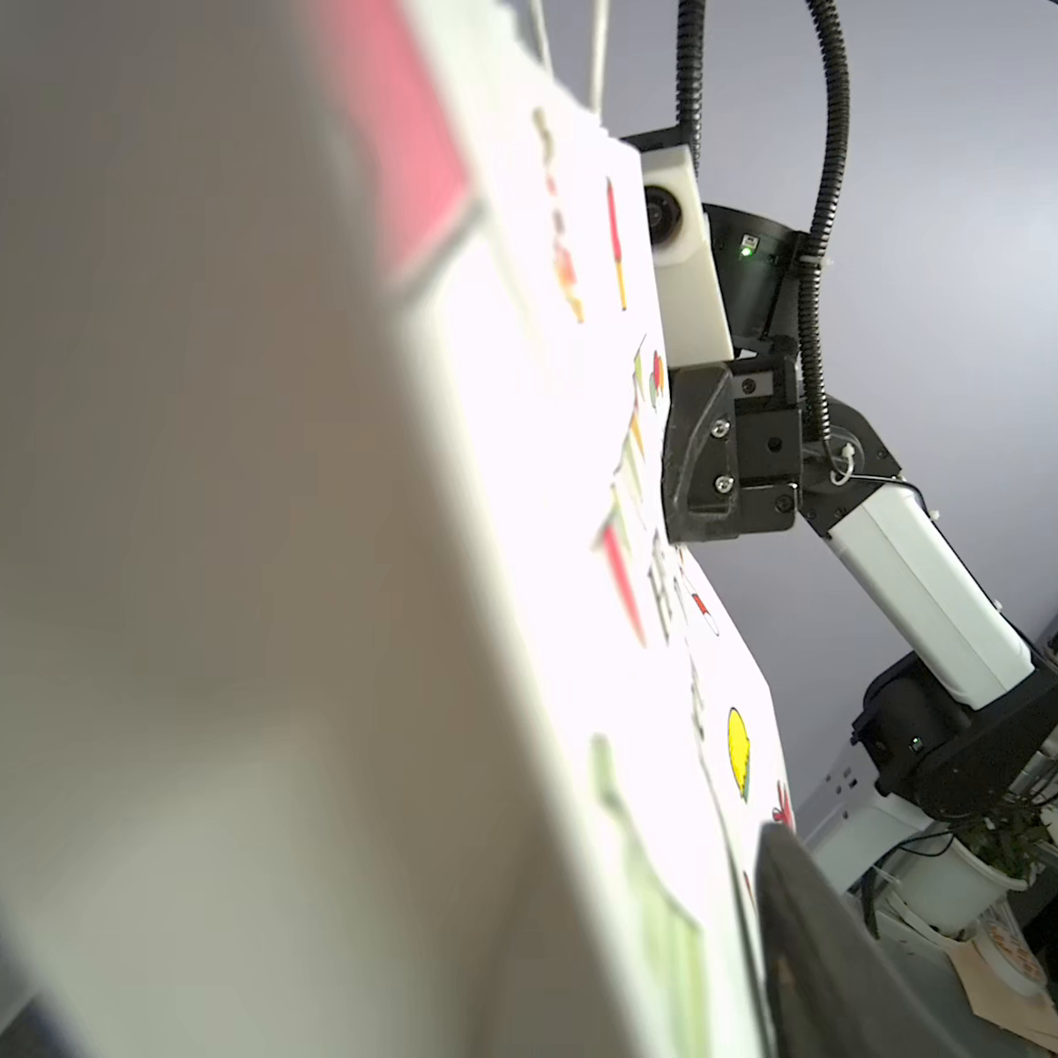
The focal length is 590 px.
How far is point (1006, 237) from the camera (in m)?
0.609
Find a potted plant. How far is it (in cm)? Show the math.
Pixel: (949, 883)
Edge pixels: (911, 911), (1041, 823)
Span in the image = √((1041 − 911)² + (911 − 823)²) = 157 px
Physical span ≈ 20.6 cm
Depth = focal length × physical span ÷ span in the image = 590 × 20.6 ÷ 157 = 77.4 cm
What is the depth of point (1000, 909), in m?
0.912
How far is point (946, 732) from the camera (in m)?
0.392
